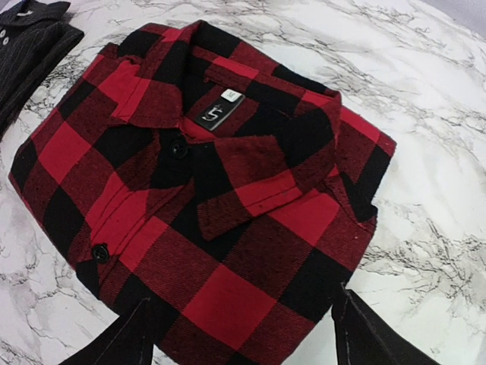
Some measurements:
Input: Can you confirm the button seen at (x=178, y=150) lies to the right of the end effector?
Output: no
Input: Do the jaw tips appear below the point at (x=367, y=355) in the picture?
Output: no
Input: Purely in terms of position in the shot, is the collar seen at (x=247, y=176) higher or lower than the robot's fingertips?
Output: higher
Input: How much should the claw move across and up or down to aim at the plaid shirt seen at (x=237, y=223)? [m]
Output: left: 0.001, up: 0.003
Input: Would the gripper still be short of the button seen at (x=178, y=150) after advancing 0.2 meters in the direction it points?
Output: no
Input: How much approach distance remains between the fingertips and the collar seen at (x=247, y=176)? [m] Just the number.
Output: 0.077
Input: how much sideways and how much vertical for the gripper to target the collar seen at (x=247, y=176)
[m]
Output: right: 0.005, up: 0.023
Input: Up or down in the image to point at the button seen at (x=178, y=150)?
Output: up
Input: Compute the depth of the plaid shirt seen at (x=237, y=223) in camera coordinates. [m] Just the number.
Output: 0.145
